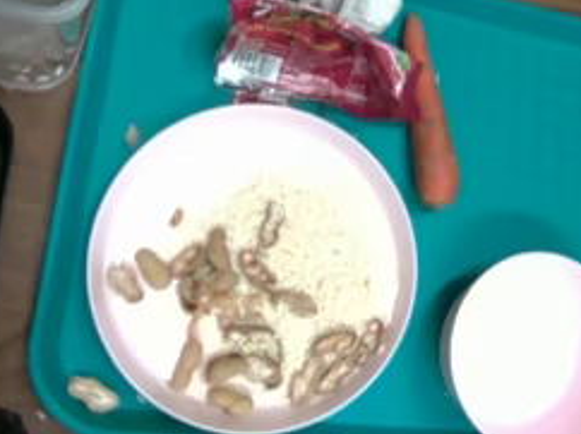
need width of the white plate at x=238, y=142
7.3in.
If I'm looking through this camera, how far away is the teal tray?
21.9in.
